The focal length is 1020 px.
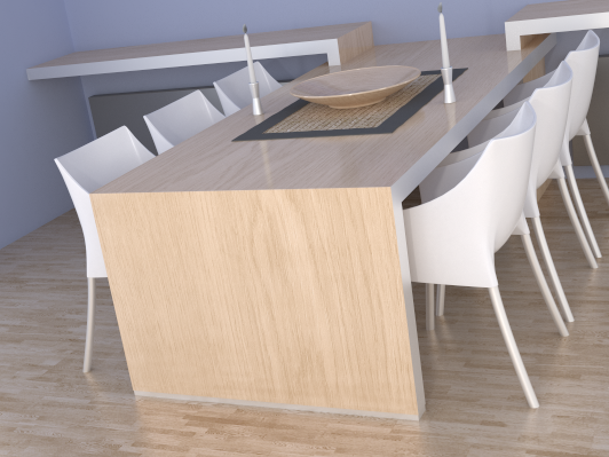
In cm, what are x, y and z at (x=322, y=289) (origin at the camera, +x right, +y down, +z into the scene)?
(5, 18, 295)

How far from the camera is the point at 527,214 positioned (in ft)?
11.2

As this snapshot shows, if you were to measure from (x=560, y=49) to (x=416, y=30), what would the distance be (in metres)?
0.69

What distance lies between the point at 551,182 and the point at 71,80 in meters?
2.74

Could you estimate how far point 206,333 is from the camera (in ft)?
10.4

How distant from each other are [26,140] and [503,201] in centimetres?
332

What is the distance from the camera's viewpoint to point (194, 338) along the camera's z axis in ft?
10.5

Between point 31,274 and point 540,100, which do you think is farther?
point 31,274

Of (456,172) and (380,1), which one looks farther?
(380,1)

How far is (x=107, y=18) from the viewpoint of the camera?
5.68 meters

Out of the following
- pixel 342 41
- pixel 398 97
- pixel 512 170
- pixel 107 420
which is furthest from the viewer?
pixel 342 41

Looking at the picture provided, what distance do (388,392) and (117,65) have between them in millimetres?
2858

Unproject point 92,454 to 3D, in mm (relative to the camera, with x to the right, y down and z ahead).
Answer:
(-649, 689, 3054)

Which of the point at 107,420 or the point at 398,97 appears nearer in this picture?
the point at 107,420

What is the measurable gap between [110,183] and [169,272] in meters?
0.36

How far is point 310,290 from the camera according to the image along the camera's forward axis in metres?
2.97

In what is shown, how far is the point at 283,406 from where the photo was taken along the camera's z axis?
316 cm

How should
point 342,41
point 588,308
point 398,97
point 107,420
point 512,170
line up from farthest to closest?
point 342,41, point 398,97, point 588,308, point 107,420, point 512,170

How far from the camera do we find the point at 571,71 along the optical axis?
3.53 m

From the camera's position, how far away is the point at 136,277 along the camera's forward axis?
3214 mm

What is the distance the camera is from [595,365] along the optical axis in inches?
124

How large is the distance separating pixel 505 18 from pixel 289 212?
2.35 metres

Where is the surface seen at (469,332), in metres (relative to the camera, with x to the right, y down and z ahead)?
(0.56, 0.36, 3.50)
